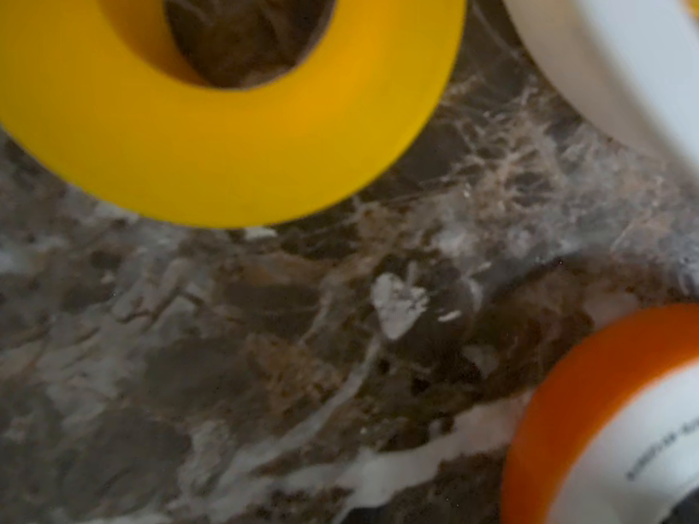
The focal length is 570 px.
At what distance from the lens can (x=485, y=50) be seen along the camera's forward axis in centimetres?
9.3

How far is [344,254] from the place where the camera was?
0.103 m

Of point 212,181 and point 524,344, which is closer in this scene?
point 212,181

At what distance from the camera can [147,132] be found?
0.249 ft

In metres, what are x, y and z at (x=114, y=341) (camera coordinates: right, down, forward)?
(-0.035, 0.011, 0.109)

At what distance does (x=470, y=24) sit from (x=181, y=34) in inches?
1.76

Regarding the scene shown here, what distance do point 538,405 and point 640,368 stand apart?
0.022 metres

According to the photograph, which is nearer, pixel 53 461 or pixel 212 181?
pixel 212 181

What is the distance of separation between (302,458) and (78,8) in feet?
0.237

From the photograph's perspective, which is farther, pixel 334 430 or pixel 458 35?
pixel 334 430

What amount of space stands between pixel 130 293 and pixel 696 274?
9.8cm

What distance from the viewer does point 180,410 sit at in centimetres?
11.0

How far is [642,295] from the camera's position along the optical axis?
0.098 meters

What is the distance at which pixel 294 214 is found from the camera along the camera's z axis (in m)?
0.077

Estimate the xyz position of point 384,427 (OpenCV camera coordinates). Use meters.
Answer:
(0.007, 0.027, 0.108)

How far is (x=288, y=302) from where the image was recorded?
10.5 cm

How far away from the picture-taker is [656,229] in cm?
9.6

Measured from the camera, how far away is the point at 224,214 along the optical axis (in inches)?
3.05

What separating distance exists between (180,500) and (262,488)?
0.013 meters

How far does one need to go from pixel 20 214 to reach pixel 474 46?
0.074 meters

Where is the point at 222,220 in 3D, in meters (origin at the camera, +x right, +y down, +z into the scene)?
(-0.014, -0.005, 0.078)
